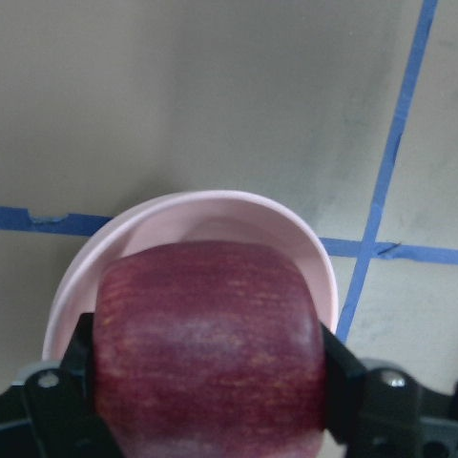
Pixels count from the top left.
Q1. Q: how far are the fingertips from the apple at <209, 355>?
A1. ~37 millimetres

